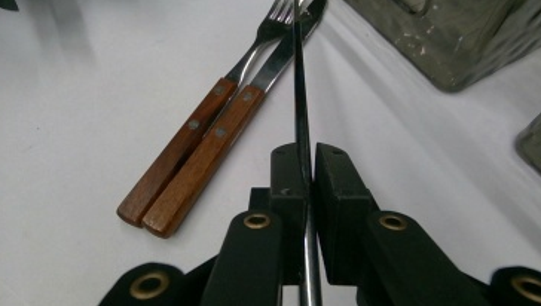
<question>is the point at (45,223) behind the point at (523,0) depth-wise
a. Yes
b. No</question>
<answer>a</answer>
<question>Tell me: the point at (519,135) or the point at (361,79), which is nearer the camera?
a. the point at (519,135)
b. the point at (361,79)</question>
<answer>a</answer>
<question>Need the farther of the point at (311,67) and the point at (128,214) from the camera.
a. the point at (128,214)
b. the point at (311,67)</question>
<answer>b</answer>
<question>What is the distance between the camera and the point at (271,24)?
a. 0.375 meters
b. 0.222 meters
c. 0.132 meters
d. 0.078 meters</question>
<answer>b</answer>
<question>distance from the point at (523,0) to the point at (361,79)?
a. 0.083 meters
b. 0.182 meters</question>
<answer>a</answer>
<question>How far apart are the point at (311,67) and the point at (271,24) in real space, point to point?
a. 0.031 meters
b. 0.047 meters
c. 0.071 meters</question>
<answer>b</answer>
<question>what's the real distance the point at (519,135) to the point at (45,223)
a. 0.253 meters
b. 0.530 meters</question>
<answer>a</answer>
